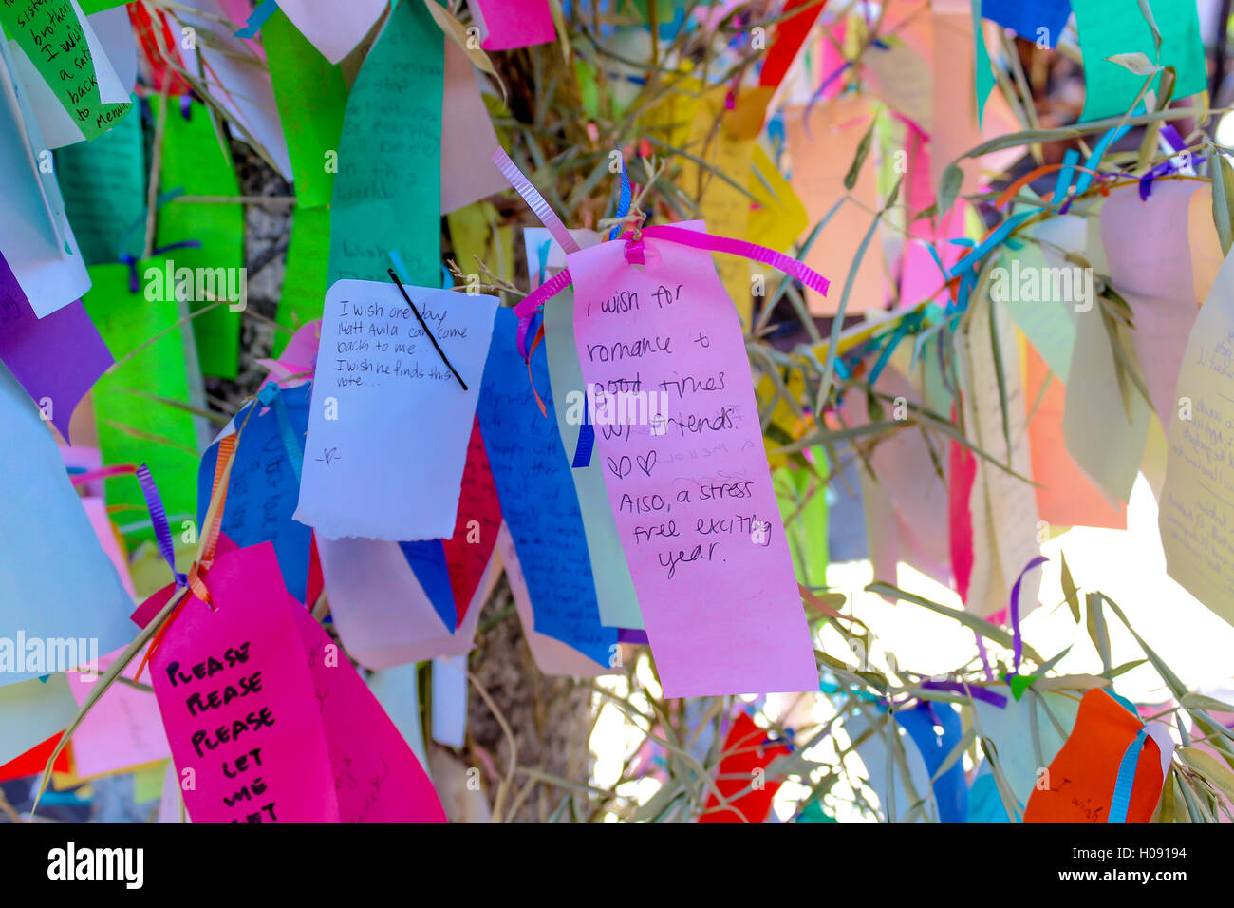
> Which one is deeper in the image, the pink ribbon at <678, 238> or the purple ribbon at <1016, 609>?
The purple ribbon.
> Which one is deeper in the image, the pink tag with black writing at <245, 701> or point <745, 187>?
Point <745, 187>.
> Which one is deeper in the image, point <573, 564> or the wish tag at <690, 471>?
Point <573, 564>.
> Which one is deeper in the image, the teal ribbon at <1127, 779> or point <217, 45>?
Point <217, 45>.
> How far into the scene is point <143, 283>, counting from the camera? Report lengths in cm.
About 66.8cm.
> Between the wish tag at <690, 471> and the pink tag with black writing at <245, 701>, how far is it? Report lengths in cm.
About 21.0cm.
